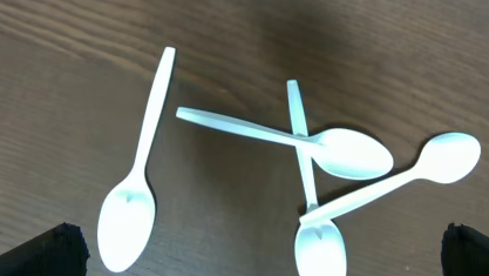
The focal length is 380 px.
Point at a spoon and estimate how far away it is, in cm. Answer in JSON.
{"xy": [128, 210], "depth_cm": 26.5}
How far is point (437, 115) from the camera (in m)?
0.321
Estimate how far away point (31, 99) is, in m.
0.287
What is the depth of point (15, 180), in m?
0.270
